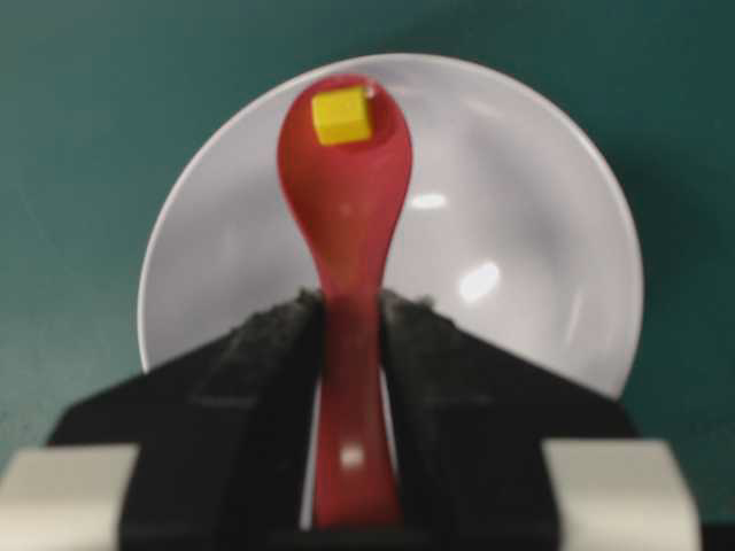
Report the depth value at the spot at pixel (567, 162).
Maybe 24.9 centimeters.
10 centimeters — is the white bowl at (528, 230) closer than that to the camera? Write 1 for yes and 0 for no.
0
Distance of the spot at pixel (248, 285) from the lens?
The spot at pixel (248, 285) sits about 28.2 centimeters away.
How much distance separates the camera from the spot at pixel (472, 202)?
That's 28.8 centimeters.
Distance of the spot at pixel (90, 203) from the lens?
Its depth is about 35.1 centimeters.
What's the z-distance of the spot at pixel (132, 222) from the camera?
Roughly 34.2 centimeters from the viewpoint.
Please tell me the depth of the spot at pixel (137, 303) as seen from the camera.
The camera is 32.7 centimeters from the spot at pixel (137, 303).
